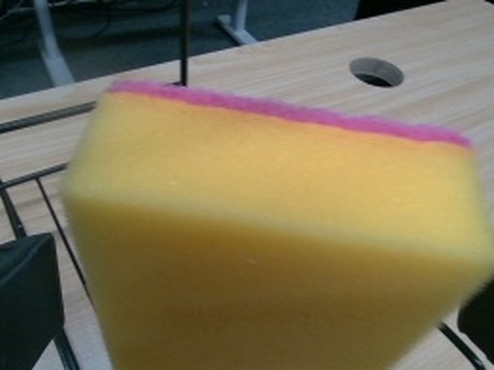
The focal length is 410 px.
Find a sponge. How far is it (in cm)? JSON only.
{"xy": [271, 262], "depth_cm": 6.5}
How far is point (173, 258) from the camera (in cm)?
5.8
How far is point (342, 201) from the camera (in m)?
0.063
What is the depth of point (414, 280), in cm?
6.4
